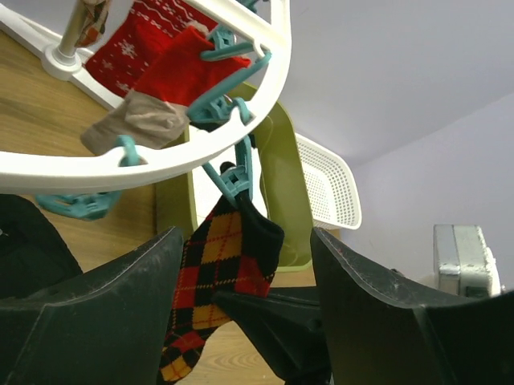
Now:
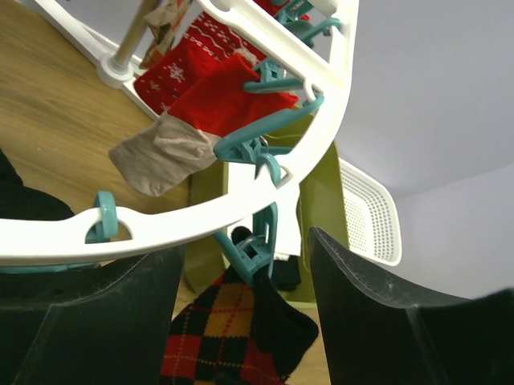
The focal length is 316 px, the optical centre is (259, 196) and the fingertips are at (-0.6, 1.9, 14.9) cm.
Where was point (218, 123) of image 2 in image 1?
[182, 93]
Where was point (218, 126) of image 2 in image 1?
[183, 96]
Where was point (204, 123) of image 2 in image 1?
[170, 94]
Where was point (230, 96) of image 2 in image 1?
[189, 67]
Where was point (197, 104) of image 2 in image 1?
[161, 78]
